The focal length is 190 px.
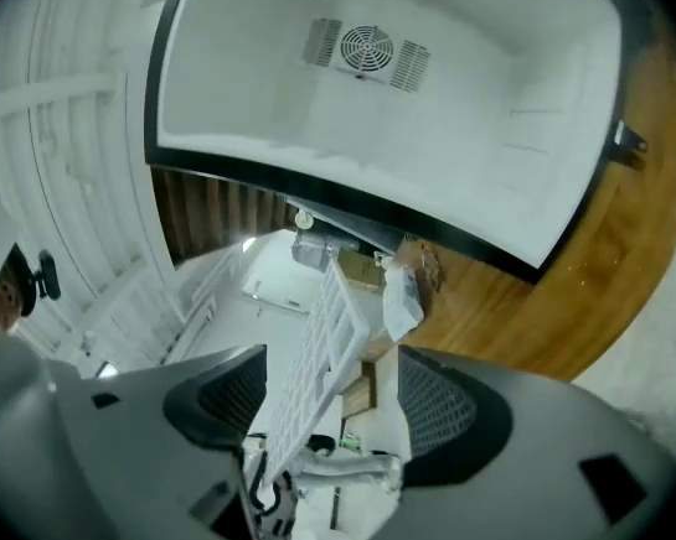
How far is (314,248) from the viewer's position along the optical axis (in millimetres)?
2372

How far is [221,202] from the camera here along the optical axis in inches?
79.99

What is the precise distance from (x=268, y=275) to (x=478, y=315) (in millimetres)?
4053

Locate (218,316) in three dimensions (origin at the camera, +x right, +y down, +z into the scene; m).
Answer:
(-2.097, 0.848, 2.949)

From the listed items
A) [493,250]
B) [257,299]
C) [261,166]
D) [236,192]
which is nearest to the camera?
[261,166]

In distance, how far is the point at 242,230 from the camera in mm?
2578

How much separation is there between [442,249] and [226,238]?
2762mm

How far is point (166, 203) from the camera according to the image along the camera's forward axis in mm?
1475

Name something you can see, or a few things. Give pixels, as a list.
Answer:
- round fan (366, 48)

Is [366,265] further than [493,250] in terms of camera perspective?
Yes

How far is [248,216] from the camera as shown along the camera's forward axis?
99.23 inches

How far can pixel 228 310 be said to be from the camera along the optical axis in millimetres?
3098

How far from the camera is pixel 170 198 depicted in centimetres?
146.1

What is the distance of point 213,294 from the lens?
2969 mm

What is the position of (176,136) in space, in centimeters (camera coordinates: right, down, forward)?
(-14.4, -11.9, 11.2)

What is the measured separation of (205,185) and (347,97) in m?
2.34

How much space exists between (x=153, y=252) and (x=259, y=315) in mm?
2137

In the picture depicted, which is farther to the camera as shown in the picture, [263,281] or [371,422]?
[263,281]
